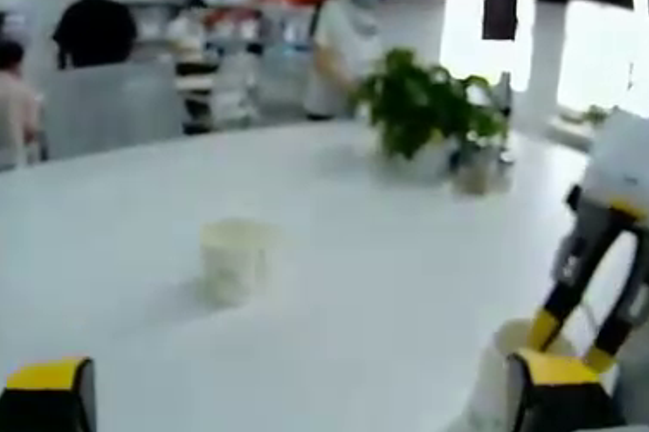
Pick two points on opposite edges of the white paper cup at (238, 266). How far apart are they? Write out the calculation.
Real span ≈ 9.8 cm
Edges: (238, 219), (238, 303)
Apparent span = 303 − 219 = 84 px
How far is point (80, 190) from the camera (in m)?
0.698
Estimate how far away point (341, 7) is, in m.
1.480
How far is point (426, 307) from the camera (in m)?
0.417
